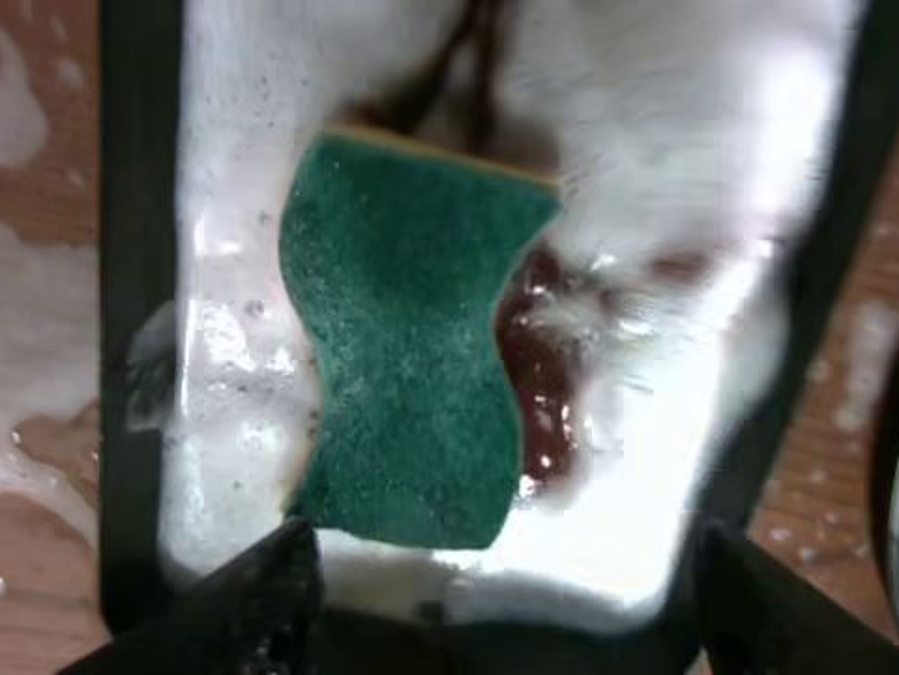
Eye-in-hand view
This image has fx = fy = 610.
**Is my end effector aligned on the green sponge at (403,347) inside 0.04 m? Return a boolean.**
true

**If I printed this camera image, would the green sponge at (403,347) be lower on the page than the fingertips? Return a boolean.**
false

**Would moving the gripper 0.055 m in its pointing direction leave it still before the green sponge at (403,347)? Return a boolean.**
true

